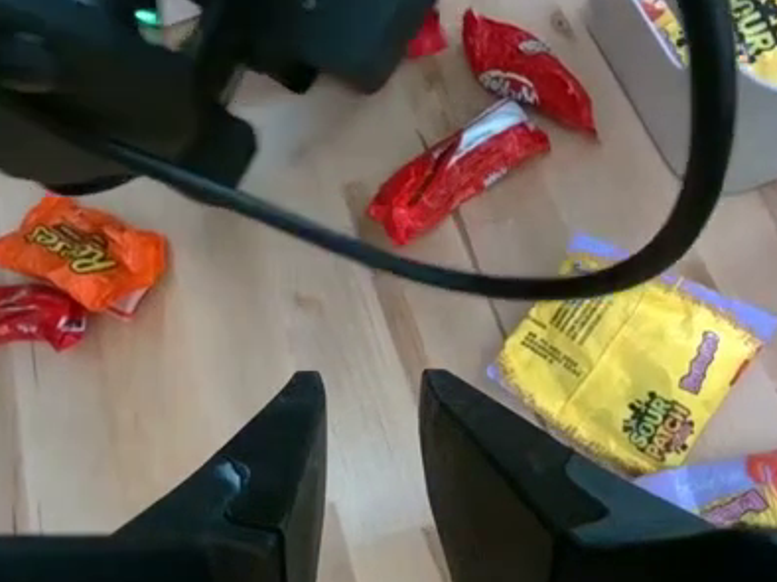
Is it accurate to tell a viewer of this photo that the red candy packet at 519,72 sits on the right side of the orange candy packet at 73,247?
yes
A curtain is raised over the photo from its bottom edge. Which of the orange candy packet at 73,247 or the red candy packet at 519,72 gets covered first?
the orange candy packet
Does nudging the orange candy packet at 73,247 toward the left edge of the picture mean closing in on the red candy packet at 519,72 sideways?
no
